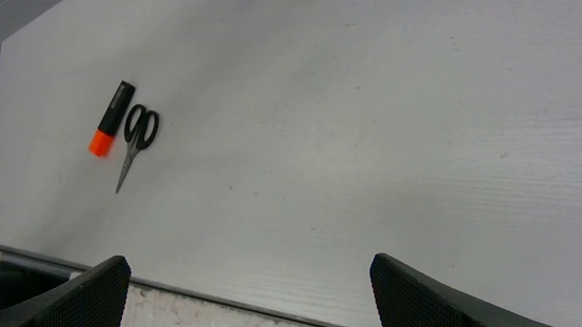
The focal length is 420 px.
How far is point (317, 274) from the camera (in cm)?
36.9
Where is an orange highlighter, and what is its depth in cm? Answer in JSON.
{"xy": [103, 139], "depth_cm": 54.5}
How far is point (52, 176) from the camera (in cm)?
62.6
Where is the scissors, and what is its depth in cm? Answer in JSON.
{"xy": [138, 141], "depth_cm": 51.9}
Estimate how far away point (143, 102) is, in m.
0.529
